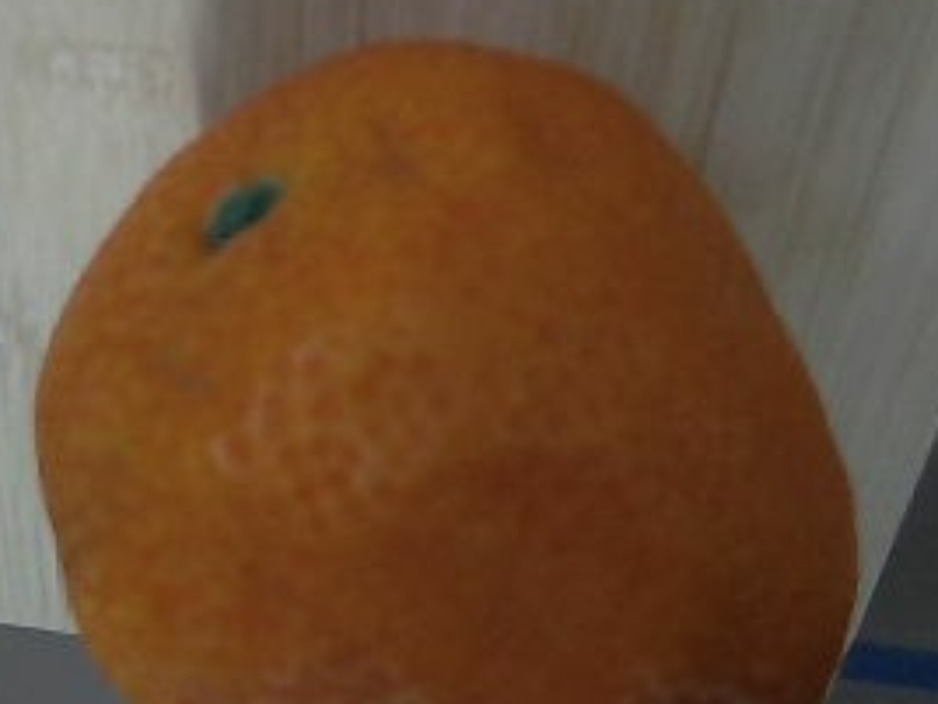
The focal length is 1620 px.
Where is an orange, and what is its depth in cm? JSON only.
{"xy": [453, 513], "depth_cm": 12.3}
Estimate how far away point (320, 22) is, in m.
0.17
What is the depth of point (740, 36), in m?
0.17
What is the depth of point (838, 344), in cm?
18.9
